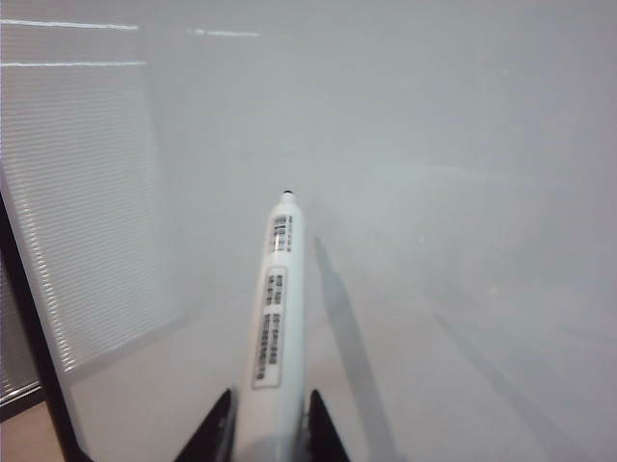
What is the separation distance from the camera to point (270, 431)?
0.083m

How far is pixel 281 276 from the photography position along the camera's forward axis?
129 mm

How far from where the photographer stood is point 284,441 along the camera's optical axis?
81mm

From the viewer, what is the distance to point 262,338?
4.19 inches

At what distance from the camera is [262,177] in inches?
9.76

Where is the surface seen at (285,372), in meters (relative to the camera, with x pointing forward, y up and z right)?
(0.098, -0.032, -0.006)

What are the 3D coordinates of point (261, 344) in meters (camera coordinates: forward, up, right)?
(0.105, -0.027, -0.013)

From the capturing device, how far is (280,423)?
0.278 feet

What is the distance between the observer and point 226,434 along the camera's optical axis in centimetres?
8.1

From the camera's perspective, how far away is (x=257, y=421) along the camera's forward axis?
3.33 inches

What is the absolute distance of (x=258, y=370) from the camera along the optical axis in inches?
3.85
